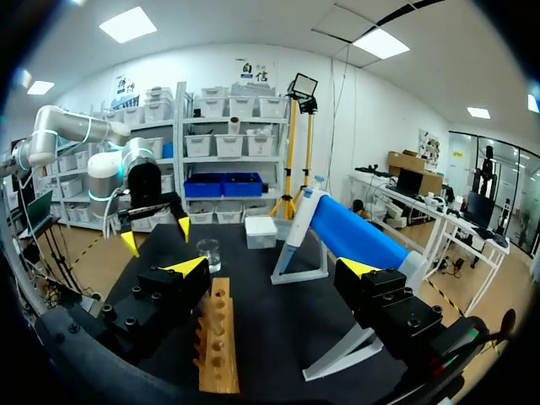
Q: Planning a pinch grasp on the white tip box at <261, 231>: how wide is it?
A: 10.3cm
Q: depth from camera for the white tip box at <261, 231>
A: Roughly 59.7cm from the viewpoint.
